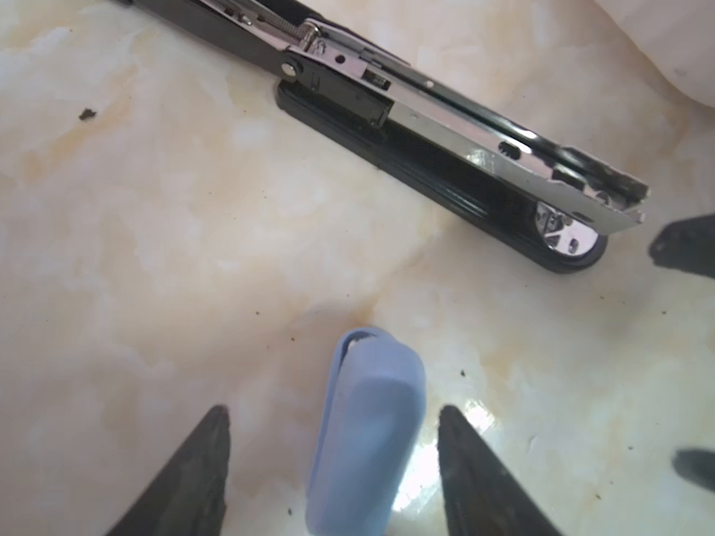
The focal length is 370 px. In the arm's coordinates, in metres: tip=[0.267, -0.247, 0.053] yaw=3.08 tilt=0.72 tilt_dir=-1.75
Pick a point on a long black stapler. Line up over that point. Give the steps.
Long black stapler: at (522, 186)
Where the gripper would land: (315, 393)
Gap right in the picture ≈ 0.076 m
Gap up in the picture ≈ 0.071 m
Picture right, in the arm's axes = (cos(yaw), sin(yaw)) = (cos(3.08), sin(3.08)) = (-0.998, 0.062)
Picture up, in the arm's axes = (-sin(yaw), cos(yaw)) = (-0.062, -0.998)
Move = gap right · picture right + gap up · picture up = 0.076 · (-0.998, 0.062) + 0.071 · (-0.062, -0.998) = (-0.080, -0.066) m
Target = tip + move = (0.267, -0.247) + (-0.080, -0.066) = (0.187, -0.313) m
Length of the move = √((-0.080)² + (-0.066)²) = 0.104 m
Already lined up (within 0.02 m)? 0.104 ≥ 0.02, so no
